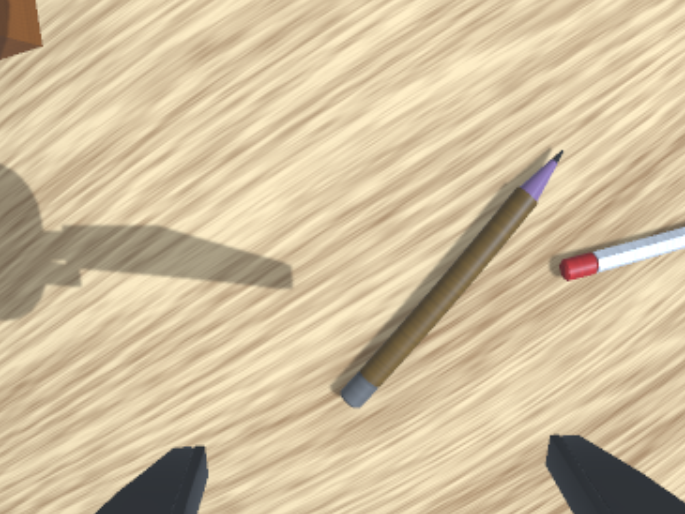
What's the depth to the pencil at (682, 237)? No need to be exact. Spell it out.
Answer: One hundred ninety-eight millimetres
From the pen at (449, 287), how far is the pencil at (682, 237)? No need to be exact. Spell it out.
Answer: Eighty-nine millimetres
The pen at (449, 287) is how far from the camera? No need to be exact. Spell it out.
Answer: One hundred ninety-six millimetres
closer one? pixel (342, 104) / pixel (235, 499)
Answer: Pixel (342, 104)
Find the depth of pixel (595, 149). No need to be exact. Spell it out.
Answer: One hundred ninety-seven millimetres
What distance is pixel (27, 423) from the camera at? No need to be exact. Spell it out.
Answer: Two hundred ten millimetres
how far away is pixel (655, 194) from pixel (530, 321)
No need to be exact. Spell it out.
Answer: Sixty-five millimetres
